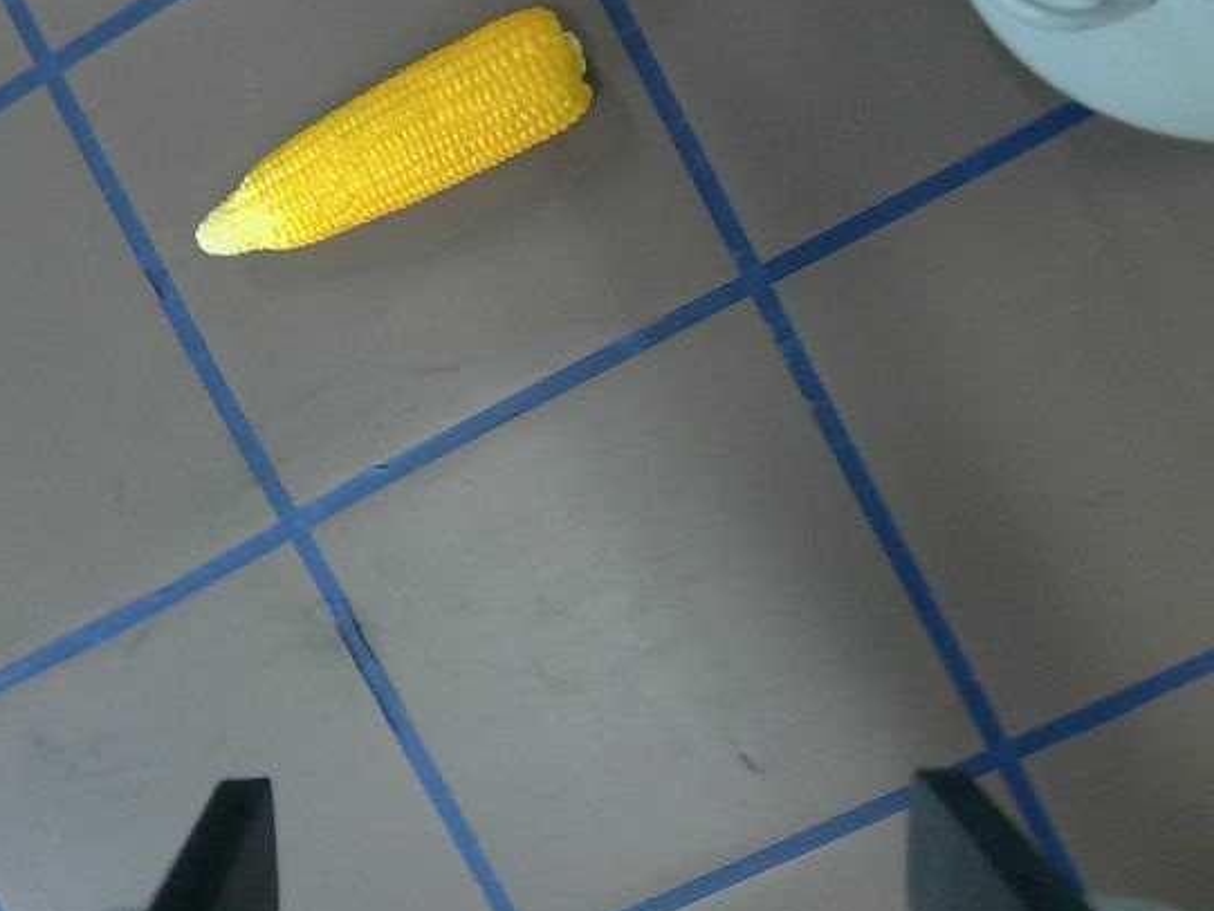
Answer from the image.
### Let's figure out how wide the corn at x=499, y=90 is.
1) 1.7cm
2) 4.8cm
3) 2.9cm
2

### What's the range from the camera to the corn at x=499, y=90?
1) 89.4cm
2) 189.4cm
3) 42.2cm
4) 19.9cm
3

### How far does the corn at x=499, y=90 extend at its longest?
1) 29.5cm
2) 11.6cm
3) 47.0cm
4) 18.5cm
4

